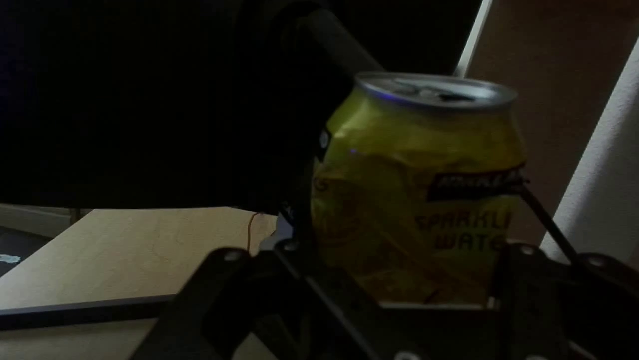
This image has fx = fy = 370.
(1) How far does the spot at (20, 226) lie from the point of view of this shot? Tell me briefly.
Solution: Its depth is about 161.1 cm.
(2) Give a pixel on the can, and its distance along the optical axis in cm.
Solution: (419, 159), 11.0 cm
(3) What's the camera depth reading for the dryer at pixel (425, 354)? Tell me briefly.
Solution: I don't see the dryer anywhere in the frame.
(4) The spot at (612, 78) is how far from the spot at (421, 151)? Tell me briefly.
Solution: Approximately 61.6 cm.
